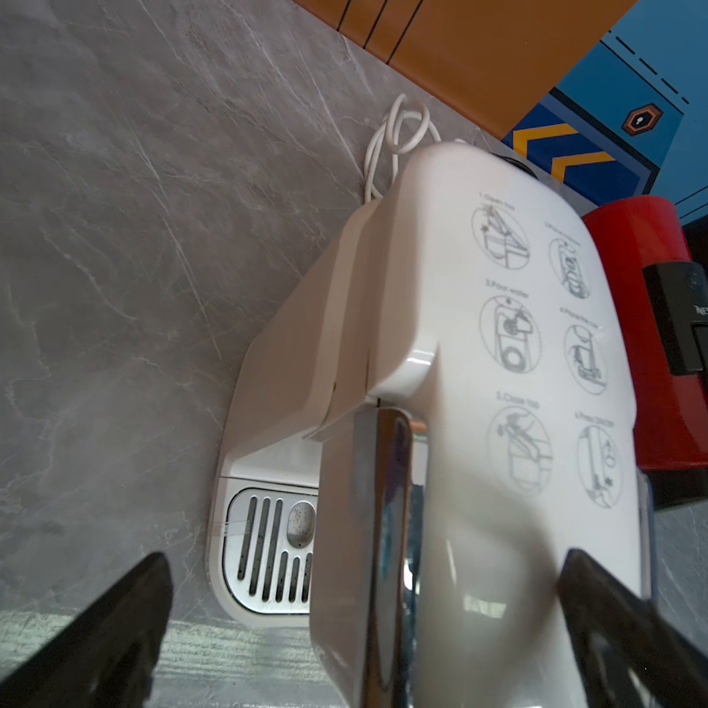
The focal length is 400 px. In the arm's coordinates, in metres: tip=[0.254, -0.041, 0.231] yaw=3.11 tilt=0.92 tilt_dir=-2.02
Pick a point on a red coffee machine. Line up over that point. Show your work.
Red coffee machine: at (701, 448)
Going straight down, the gripper lands at: (368, 572)
Offset right in the image ≈ 0.246 m
Offset up in the image ≈ 0.042 m
Image right, in the arm's axes = (cos(yaw), sin(yaw)) = (cos(3.11), sin(3.11)) = (-1.000, 0.032)
Image up, in the arm's axes = (-sin(yaw), cos(yaw)) = (-0.032, -1.000)
Move = offset right × image right + offset up × image up = 0.246 × (-1.000, 0.032) + 0.042 × (-0.032, -1.000) = (-0.247, -0.034) m
Goal = tip + move = (0.254, -0.041) + (-0.247, -0.034) = (0.007, -0.075) m
Length of the move = √((-0.247)² + (-0.034)²) = 0.249 m
Already lined up (within 0.02 m)? 0.249 ≥ 0.02, so no
